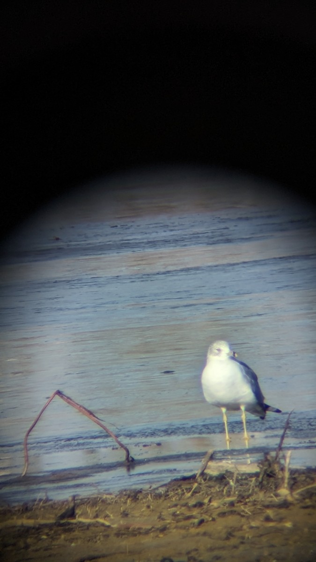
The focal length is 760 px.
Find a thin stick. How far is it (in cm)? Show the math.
Pixel: (80, 410)
Edge pixels: (32, 424), (126, 447)
Size in the image = √((126 − 32)² + (447 − 424)²) = 97 px
True size ≈ 33.3 cm
Depth = focal length × true size ÷ size in the image = 760 × 33.3 ÷ 97 = 260.9 cm
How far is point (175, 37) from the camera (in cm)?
263.9
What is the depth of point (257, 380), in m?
2.620
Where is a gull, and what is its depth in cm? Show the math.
Pixel: (232, 386)
Edge pixels: (210, 345), (247, 446)
Size in the image = √((247 − 210)² + (446 − 345)²) = 108 px
True size ≈ 35.8 cm
Depth = focal length × true size ÷ size in the image = 760 × 35.8 ÷ 108 = 251.9 cm
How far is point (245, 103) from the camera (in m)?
2.666
